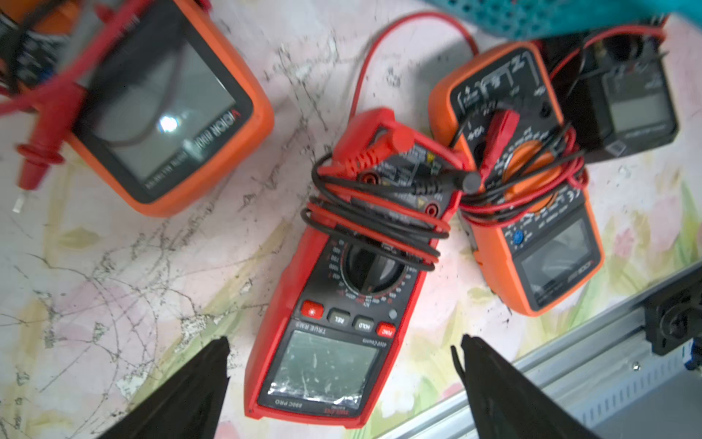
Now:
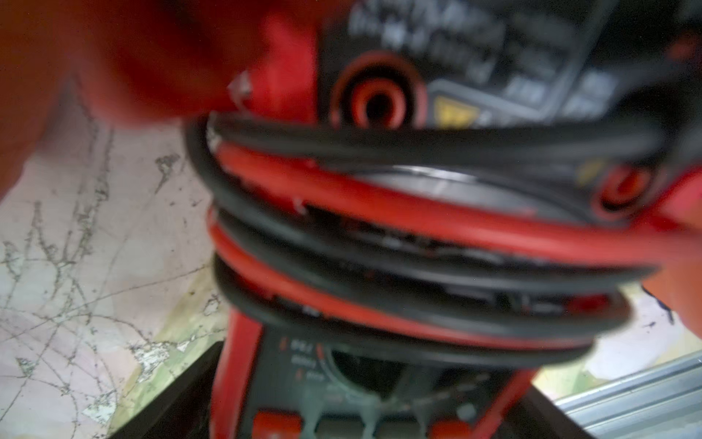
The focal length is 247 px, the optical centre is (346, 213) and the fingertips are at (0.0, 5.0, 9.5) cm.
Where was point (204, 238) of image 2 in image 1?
[254, 241]
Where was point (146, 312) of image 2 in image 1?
[203, 289]
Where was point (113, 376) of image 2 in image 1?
[158, 344]
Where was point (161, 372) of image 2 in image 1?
[195, 343]
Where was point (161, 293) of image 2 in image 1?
[218, 275]
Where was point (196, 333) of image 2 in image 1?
[230, 309]
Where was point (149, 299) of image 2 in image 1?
[209, 279]
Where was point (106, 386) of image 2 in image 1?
[148, 355]
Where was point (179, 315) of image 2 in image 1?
[224, 293]
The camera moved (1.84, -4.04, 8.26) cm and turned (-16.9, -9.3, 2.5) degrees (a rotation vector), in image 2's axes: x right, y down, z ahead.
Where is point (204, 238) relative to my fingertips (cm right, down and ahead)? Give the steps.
Match in image 1: (254, 241)
Lens distortion: small
Corrected for the turn = (254, 241) rotated by (16.9, 9.3, -2.5) degrees = (297, 171)
Parallax in x = 297 − 204 = 93 px
Pixels from centre = 297 − 346 = -49 px
Depth = (focal length × move right − pixels from centre × move ahead) / parallax = (247 × 1.84 − (-49) × 8.26) / 93 = (454.48 − (-404.74)) / 93 = 859.22 / 93 = 9.2 cm
Right of the camera = (x − centre x) × depth / focal length = (204 − 346) × 9.2 / 247 = -5.3 cm
Down from the camera = (y − centre y) × depth / focal length = (238 − 213) × 9.2 / 247 = 0.9 cm
From the fingertips = (right, down, depth) − fingertips = (-5.3, 0.9, 9.2) − (0.0, 5.0, 9.5) = (-5.3, -4.1, -0.3) cm
Between the fingers? no
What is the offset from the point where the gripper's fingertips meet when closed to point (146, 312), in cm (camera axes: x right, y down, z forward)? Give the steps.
Match in image 1: (203, 289)
Lens distortion: small
Corrected for the turn = (203, 289) rotated by (16.9, 9.3, -2.5) degrees = (259, 216)
Parallax in x = 259 − 146 = 113 px
Pixels from centre = 259 − 346 = -87 px
Depth = (focal length × move right − pixels from centre × move ahead) / parallax = (247 × 1.84 − (-87) × 8.26) / 113 = (454.48 − (-718.62)) / 113 = 1173.1 / 113 = 10.4 cm
Right of the camera ≈ -8.4 cm
Down from the camera ≈ 3.9 cm
From the fingertips = (right, down, depth) − fingertips = (-8.4, 3.9, 10.4) − (0.0, 5.0, 9.5) = (-8.4, -1.1, 0.9) cm
Between the fingers? no
